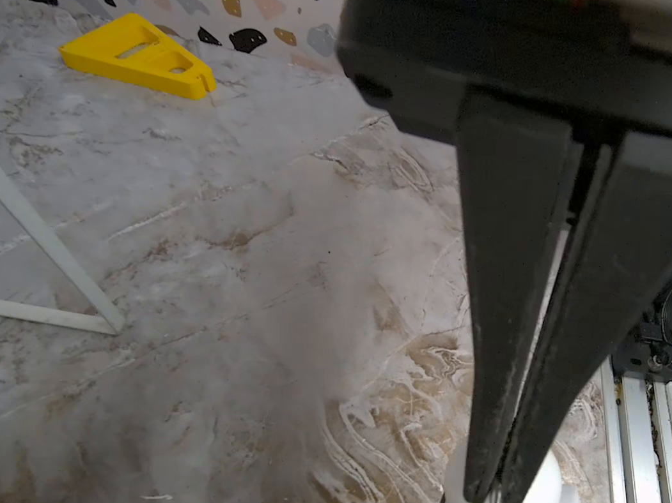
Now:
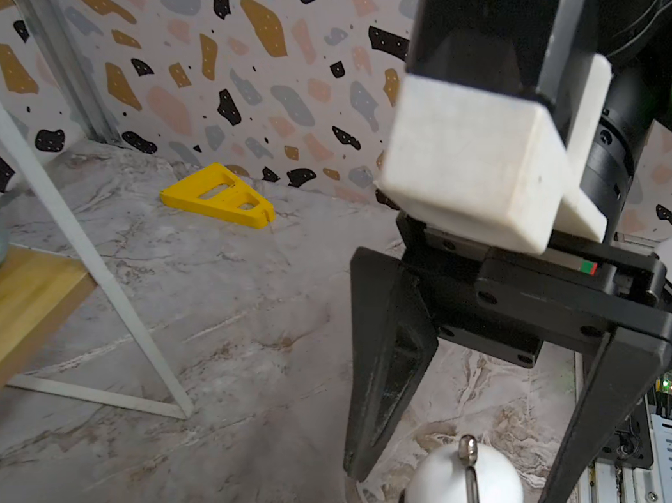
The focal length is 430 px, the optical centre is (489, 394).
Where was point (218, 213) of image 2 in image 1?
[141, 78]
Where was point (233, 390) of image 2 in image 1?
[175, 299]
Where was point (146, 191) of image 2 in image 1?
[43, 50]
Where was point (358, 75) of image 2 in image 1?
out of view
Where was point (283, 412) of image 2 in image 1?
[242, 324]
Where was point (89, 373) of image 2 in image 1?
out of view
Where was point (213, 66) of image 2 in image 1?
out of view
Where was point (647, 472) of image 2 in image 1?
out of view
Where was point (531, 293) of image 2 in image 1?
moved
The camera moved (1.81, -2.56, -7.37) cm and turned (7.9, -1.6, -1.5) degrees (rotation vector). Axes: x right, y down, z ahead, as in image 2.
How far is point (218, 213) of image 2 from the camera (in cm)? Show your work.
Match in image 1: (141, 78)
Lens distortion: small, but non-square pixels can throw off triangulation
Estimated depth ≈ 55.3 cm
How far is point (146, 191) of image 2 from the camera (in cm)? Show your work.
Match in image 1: (43, 50)
Lens distortion: small, but non-square pixels can throw off triangulation
Estimated depth ≈ 57.0 cm
